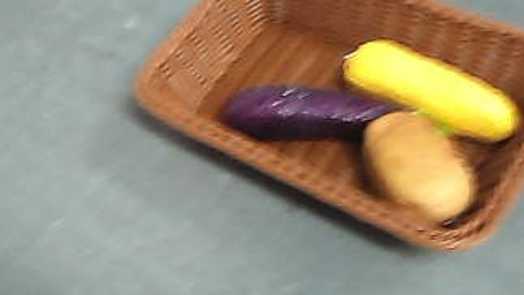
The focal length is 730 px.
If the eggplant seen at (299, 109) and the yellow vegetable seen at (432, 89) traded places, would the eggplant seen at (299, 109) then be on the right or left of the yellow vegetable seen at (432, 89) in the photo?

right

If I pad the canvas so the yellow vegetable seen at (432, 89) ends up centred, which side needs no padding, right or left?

left

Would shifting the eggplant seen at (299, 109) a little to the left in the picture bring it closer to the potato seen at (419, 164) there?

no

